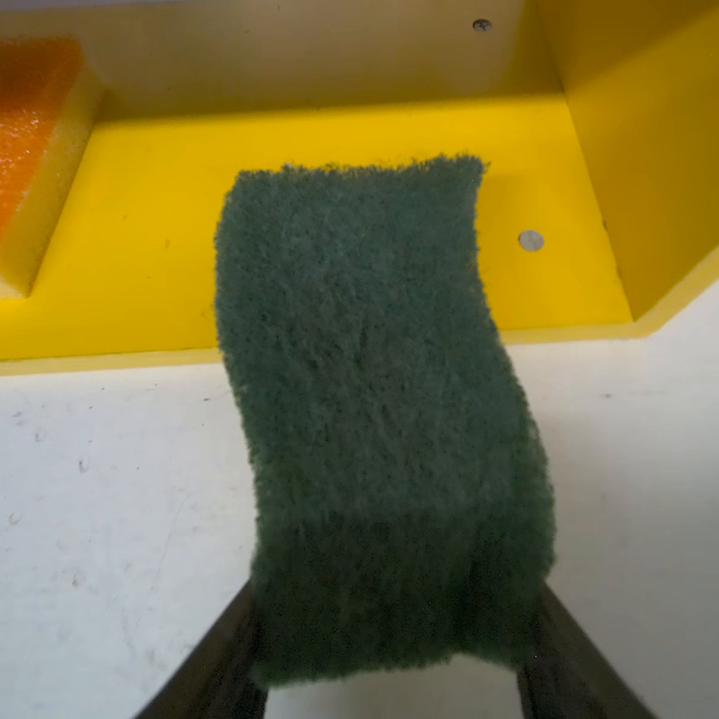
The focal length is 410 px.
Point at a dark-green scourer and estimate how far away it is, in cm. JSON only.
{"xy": [447, 513], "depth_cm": 8.0}
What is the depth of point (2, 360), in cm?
14.3
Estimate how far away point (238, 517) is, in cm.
13.3
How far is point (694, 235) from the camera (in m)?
0.116
